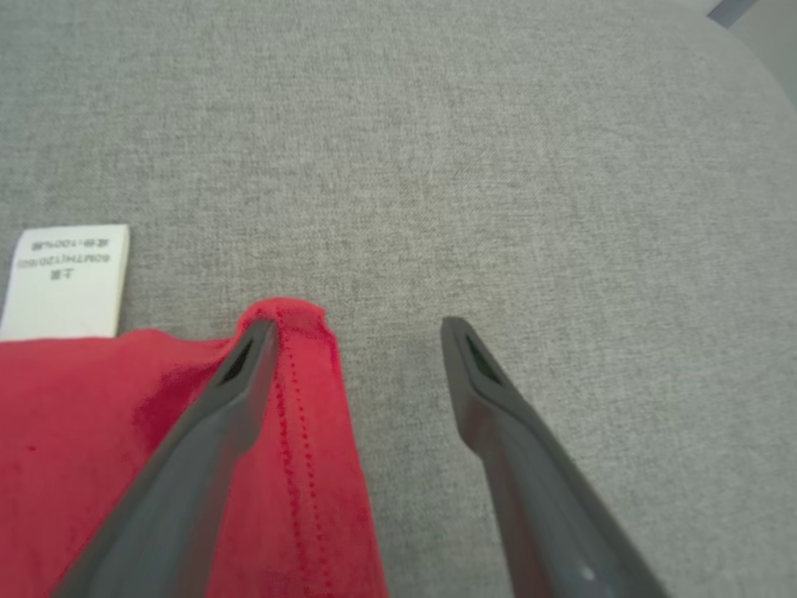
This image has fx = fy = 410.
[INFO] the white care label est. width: 28 mm.
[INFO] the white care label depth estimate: 100 mm.
